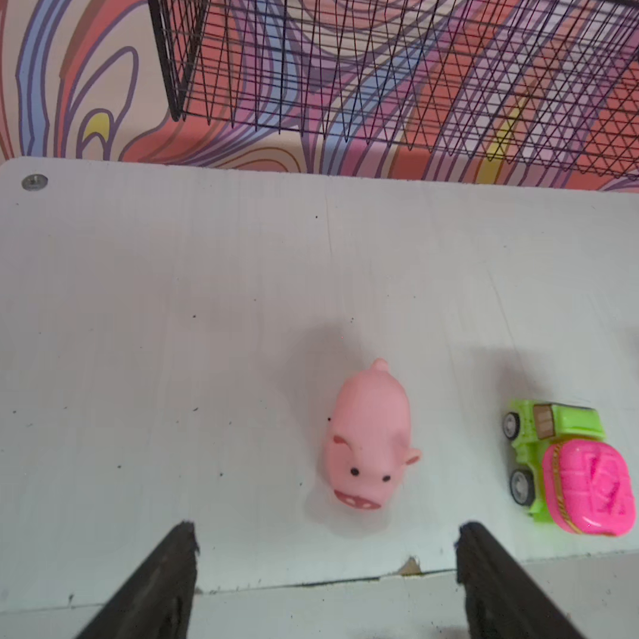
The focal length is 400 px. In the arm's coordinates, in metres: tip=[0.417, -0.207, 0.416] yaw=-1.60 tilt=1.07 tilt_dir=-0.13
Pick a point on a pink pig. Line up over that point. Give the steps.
Pink pig: at (368, 440)
Going straight down, the gripper lands at: (298, 566)
Offset right in the image ~ 0.020 m
Offset up in the image ~ 0.035 m
Image right, in the arm's axes = (cos(yaw), sin(yaw)) = (cos(-1.60), sin(-1.60)) = (-0.029, -1.000)
Image up, in the arm's axes = (-sin(yaw), cos(yaw)) = (1.000, -0.029)
Move = offset right * image right + offset up * image up = 0.020 * (-0.029, -1.000) + 0.035 * (1.000, -0.029) = (0.034, -0.021) m
New position = tip + move = (0.417, -0.207) + (0.034, -0.021) = (0.451, -0.228) m
Distance to move = sqrt(0.034**2 + (-0.021)**2) = 0.040 m
Lined up to begin with (within 0.02 m)? 0.040 >= 0.02, so no
